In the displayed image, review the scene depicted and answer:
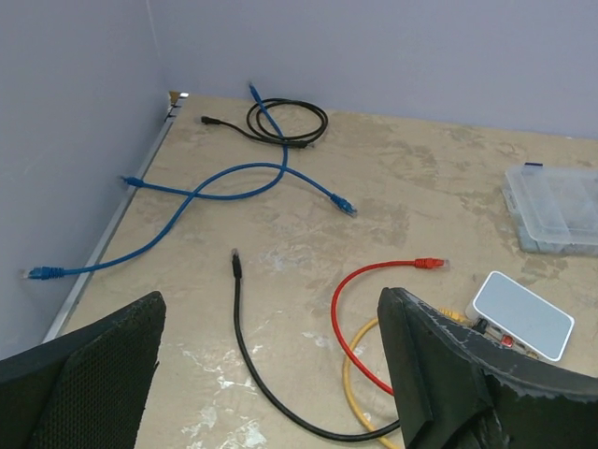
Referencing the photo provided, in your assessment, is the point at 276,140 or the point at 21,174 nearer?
the point at 21,174

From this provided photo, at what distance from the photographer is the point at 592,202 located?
552mm

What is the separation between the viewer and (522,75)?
64.2 centimetres

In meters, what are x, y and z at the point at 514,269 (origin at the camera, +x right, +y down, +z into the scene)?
(0.283, 0.060, 0.522)

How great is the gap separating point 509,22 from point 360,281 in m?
0.45

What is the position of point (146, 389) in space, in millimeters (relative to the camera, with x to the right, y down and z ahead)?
(-46, 49, 119)

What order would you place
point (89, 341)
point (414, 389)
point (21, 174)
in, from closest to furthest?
1. point (89, 341)
2. point (414, 389)
3. point (21, 174)

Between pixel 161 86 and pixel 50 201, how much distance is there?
33.7 cm

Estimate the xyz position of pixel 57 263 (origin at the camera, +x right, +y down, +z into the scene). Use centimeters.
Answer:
(-29.7, 4.8, 49.0)

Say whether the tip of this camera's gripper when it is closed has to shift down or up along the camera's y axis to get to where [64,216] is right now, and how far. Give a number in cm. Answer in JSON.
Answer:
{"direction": "up", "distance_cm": 3.5}

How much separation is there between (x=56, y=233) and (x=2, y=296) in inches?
3.80

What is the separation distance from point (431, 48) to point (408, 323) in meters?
0.62

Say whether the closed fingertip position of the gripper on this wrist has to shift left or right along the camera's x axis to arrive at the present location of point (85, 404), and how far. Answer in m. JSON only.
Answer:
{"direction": "left", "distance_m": 0.038}

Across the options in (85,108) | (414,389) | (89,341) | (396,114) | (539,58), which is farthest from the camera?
(396,114)

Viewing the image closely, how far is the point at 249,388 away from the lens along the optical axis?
1.360ft

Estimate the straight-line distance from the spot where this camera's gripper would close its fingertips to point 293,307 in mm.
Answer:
335

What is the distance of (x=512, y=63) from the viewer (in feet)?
2.07

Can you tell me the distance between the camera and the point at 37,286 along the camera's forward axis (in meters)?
0.46

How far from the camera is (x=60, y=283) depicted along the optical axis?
0.49 meters

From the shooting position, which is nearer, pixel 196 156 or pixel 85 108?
pixel 85 108

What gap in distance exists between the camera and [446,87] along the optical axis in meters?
0.68

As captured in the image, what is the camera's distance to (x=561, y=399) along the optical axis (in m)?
0.05

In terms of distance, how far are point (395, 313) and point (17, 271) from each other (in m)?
0.45

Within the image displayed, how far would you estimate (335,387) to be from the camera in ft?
1.37

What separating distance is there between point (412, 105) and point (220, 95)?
35.0cm

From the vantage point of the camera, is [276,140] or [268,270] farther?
[276,140]

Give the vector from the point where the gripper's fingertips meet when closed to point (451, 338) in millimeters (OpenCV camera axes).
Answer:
(43, 1, -54)
